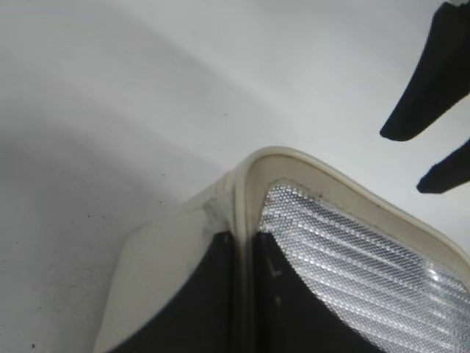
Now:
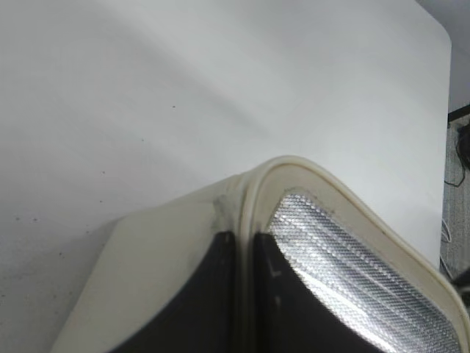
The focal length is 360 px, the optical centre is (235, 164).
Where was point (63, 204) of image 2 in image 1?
[128, 201]
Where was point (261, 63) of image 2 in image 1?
[305, 71]
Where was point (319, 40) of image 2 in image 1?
[362, 47]
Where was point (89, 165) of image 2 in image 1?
[149, 166]
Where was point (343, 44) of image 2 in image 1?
[385, 51]
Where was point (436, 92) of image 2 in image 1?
out of view
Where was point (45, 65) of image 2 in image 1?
[111, 74]
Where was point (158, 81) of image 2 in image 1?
[210, 89]
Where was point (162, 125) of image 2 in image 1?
[214, 130]
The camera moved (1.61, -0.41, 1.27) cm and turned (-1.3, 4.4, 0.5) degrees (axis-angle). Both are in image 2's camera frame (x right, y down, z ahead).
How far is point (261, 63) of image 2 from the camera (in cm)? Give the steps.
In image 1: (305, 71)
Lens distortion: small
Without the rotation = (305, 71) rotated by (1.3, -4.4, -0.5) degrees = (276, 63)
Shift in x = 276 - 261 = 15 px
Pixels from centre = 276 - 235 = 41 px
Depth = (focal length * move right - pixels from centre * move ahead) / shift = (360 * 1.61 - 41 * 1.27) / 15 = (579.6 - 52.07) / 15 = 527.53 / 15 = 35.2 cm
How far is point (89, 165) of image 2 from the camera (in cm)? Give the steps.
In image 1: (149, 166)
Lens distortion: small
Without the rotation = (149, 166) rotated by (1.3, -4.4, -0.5) degrees = (119, 159)
Shift in x = 119 - 89 = 30 px
Pixels from centre = 119 - 235 = -116 px
Depth = (focal length * move right - pixels from centre * move ahead) / shift = (360 * 1.61 - (-116) * 1.27) / 30 = (579.6 - (-147.32)) / 30 = 726.92 / 30 = 24.2 cm
